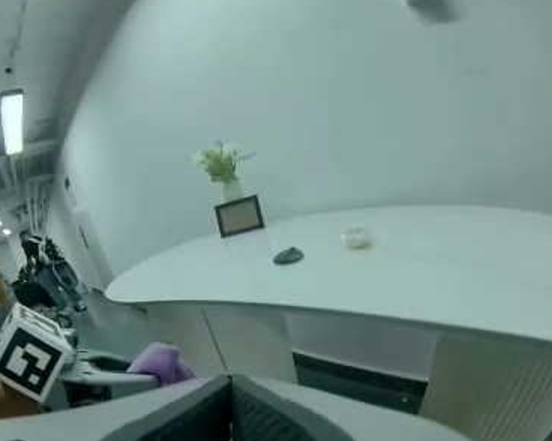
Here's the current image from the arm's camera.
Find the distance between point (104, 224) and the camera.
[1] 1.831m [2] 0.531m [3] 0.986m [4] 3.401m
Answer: [1]
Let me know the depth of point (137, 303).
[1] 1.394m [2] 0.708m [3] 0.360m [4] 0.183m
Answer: [3]
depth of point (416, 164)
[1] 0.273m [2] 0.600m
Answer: [2]
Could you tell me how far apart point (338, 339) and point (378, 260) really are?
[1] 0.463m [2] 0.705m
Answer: [2]
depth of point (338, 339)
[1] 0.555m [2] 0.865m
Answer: [2]
